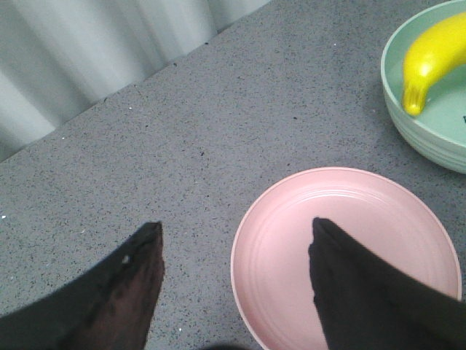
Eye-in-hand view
Would turning the camera left swing it toward or away from the green bowl near (435, 133)?
Away from.

If the camera image were accidentally flipped horizontally twice, which side of the gripper would the banana be on, left or right?
Right.

